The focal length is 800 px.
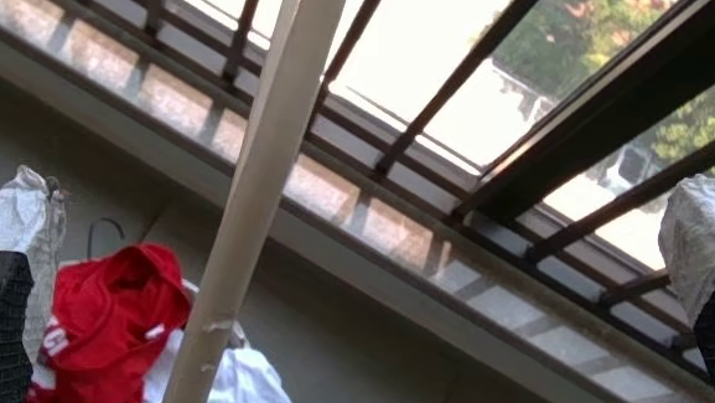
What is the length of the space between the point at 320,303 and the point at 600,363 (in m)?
0.466

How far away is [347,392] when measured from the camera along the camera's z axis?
136.3 centimetres

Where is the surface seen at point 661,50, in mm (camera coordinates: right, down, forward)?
(286, -143, 788)

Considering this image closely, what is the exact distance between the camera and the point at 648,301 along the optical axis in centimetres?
120.6

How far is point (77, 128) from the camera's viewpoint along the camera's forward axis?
54.51 inches

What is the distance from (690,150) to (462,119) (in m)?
0.304

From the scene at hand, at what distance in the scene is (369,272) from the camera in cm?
127.3

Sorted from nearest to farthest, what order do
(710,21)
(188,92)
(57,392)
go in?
(710,21) → (57,392) → (188,92)

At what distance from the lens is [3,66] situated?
1.240 metres

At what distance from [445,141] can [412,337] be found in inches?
15.94

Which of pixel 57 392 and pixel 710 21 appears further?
pixel 57 392

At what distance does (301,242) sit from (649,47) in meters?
0.651

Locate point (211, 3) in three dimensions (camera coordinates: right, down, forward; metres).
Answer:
(-0.202, -0.272, 1.105)

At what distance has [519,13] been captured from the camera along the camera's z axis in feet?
2.655

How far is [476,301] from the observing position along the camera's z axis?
1187 mm

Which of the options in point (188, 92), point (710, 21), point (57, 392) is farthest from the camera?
point (188, 92)

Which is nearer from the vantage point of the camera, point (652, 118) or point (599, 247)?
point (652, 118)

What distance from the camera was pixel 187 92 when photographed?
1166 millimetres

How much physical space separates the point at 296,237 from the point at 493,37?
1.762 feet

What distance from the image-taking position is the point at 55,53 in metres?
1.135

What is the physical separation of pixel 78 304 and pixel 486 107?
0.558 m

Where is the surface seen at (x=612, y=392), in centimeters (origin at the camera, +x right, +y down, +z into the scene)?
(37.2, 28.0, 119.8)

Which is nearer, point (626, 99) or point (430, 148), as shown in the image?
point (626, 99)
